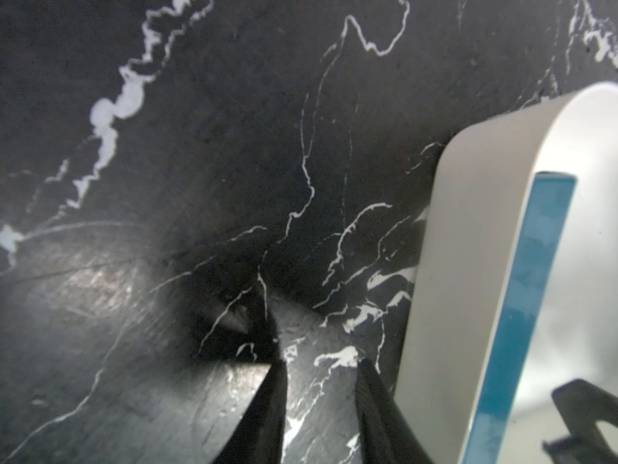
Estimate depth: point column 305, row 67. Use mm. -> Approximately 82 mm
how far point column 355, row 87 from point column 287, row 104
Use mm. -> Approximately 25 mm
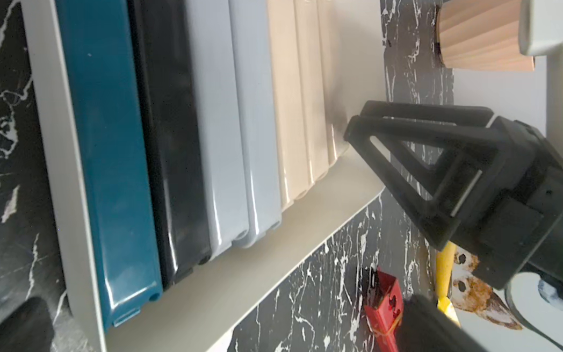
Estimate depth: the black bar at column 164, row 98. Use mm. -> Approximately 128 mm
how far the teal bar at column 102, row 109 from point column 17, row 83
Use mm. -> Approximately 40 mm
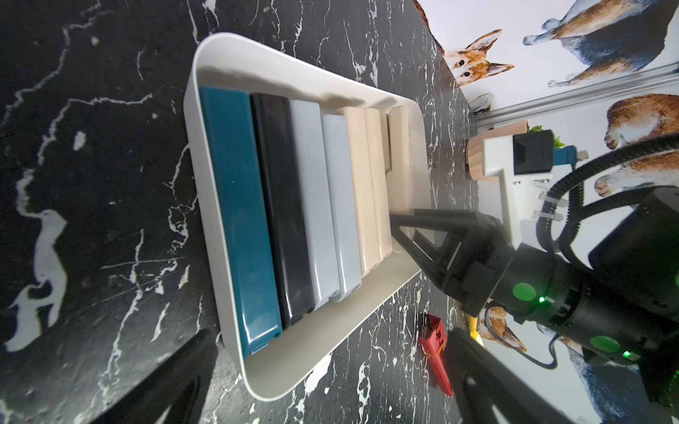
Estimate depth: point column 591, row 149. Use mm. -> Approximately 570 mm
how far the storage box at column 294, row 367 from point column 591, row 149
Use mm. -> Approximately 806 mm
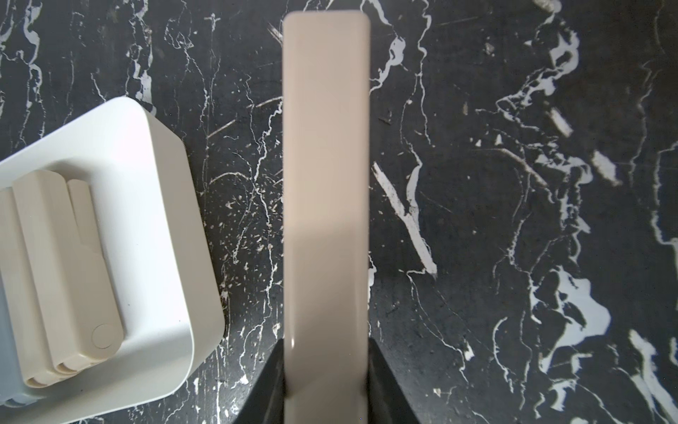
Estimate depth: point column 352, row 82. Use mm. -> Approximately 67 mm
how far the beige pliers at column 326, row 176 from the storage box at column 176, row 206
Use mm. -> Approximately 141 mm
